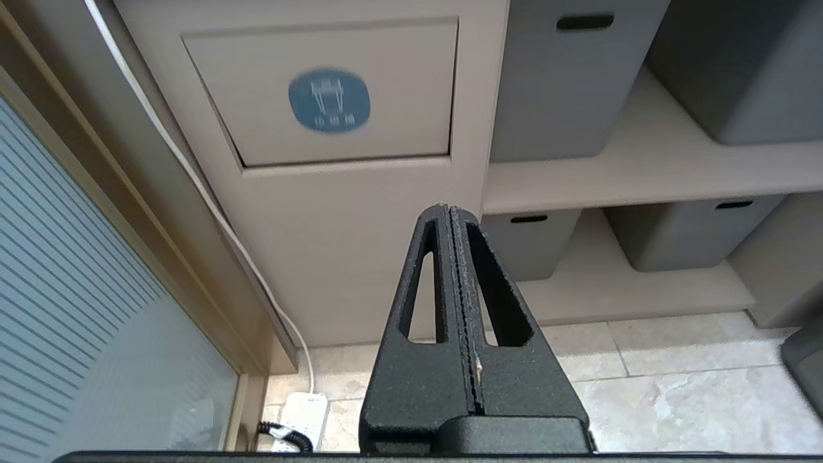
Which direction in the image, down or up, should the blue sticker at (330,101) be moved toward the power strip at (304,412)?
down
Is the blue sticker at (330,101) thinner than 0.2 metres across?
yes
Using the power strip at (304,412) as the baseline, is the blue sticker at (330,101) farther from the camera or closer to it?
closer
